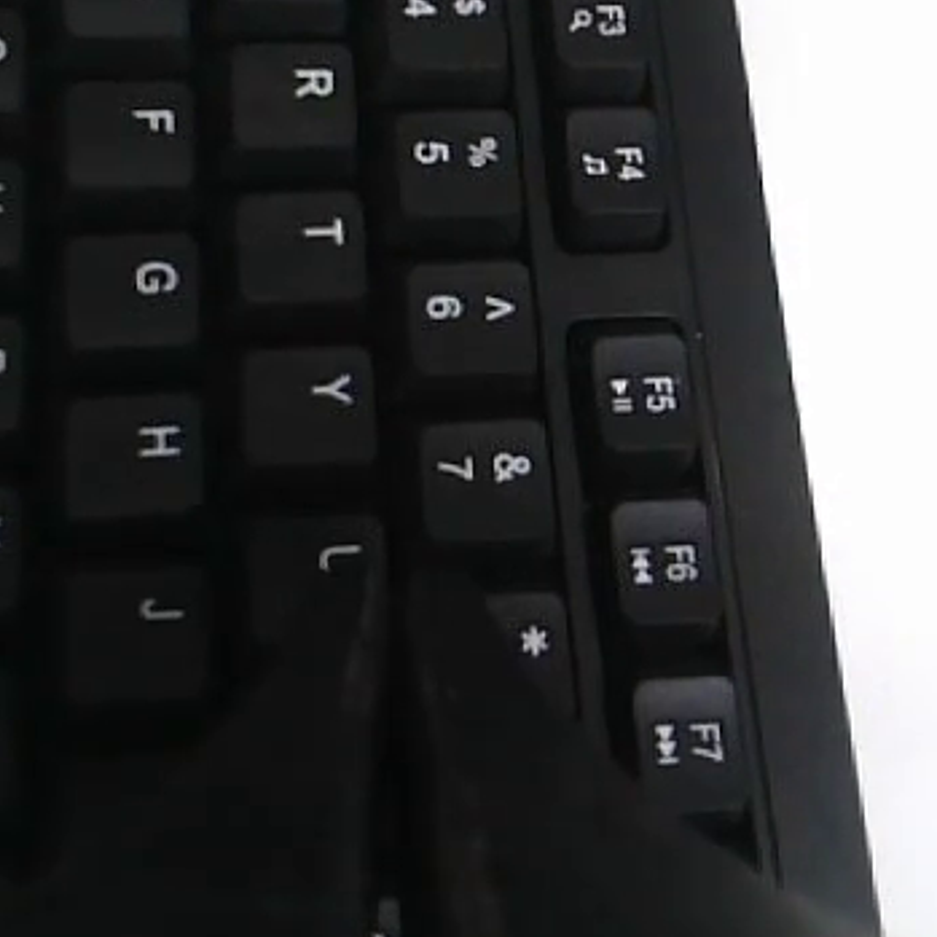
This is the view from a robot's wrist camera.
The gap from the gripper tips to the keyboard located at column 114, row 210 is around 67 mm.
